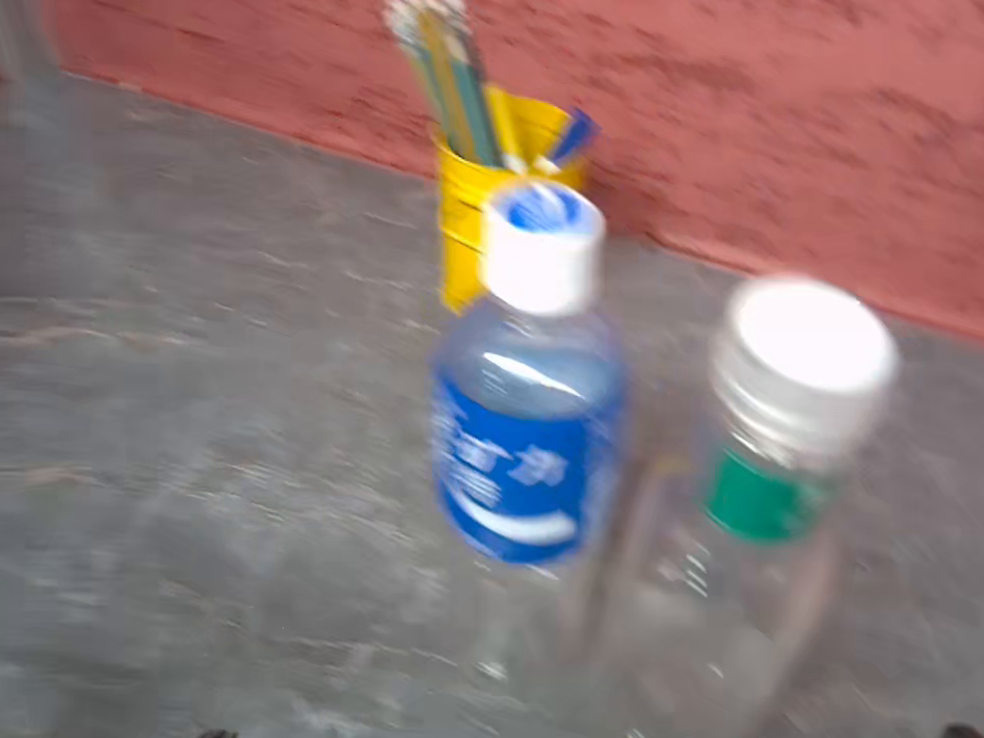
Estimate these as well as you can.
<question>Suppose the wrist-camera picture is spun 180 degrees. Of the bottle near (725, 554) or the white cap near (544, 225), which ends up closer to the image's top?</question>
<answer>the bottle</answer>
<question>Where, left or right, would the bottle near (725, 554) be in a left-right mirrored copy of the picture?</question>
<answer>left</answer>
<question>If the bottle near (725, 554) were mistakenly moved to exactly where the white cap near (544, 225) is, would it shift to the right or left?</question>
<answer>left</answer>
